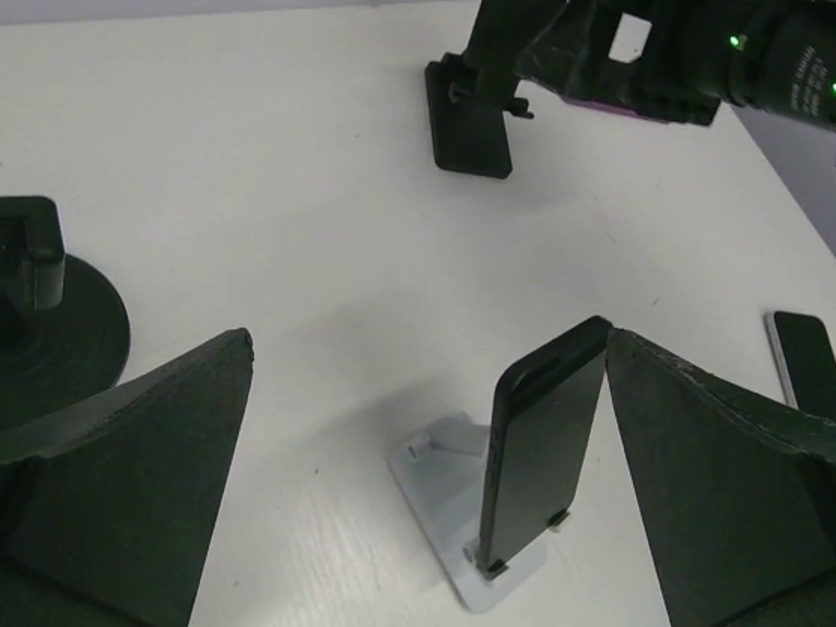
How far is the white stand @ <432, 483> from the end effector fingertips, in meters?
about 0.255 m
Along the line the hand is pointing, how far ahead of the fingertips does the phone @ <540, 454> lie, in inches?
about 1.3 in
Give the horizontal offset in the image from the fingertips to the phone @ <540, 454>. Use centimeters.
right 5.3 cm
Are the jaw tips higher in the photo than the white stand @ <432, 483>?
yes
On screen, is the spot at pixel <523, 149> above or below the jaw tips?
above
